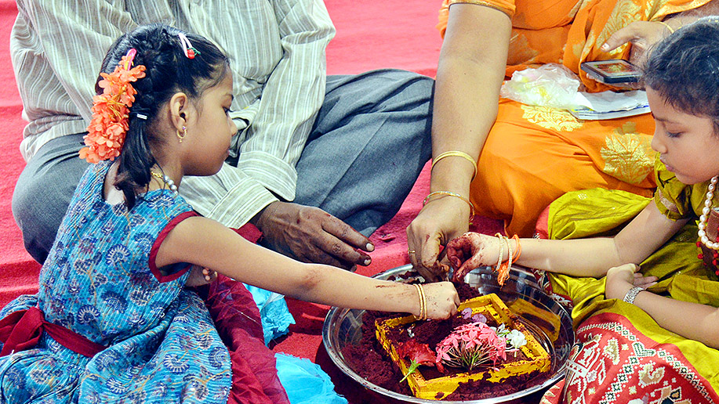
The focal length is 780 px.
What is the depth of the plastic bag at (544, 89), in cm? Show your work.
Opposite edges: (501, 86), (577, 94)
Physical span ≈ 27.5 cm
Apparent span = √((577 − 501)² + (94 − 86)²) = 76 px
Depth = focal length × physical span ÷ apparent span = 780 × 27.5 ÷ 76 = 282.2 cm
